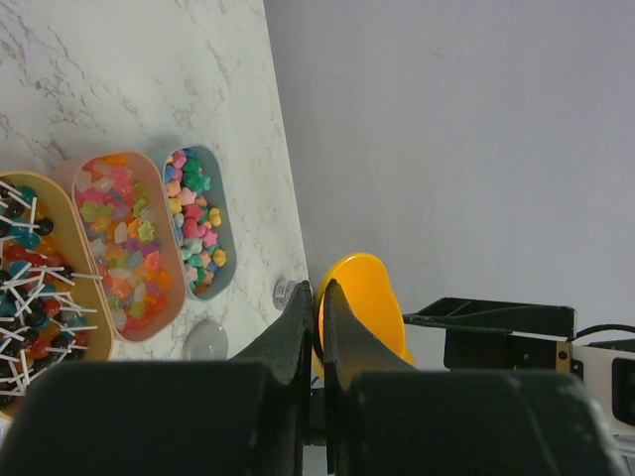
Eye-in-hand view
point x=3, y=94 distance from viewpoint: 30.8 cm
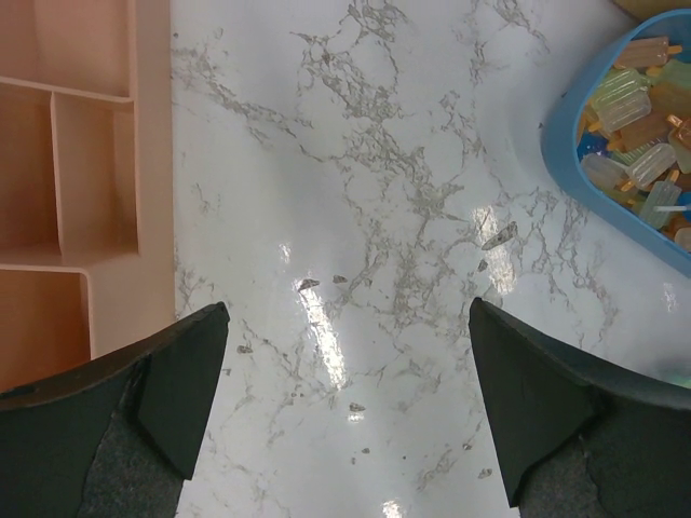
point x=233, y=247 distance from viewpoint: 27.1 cm
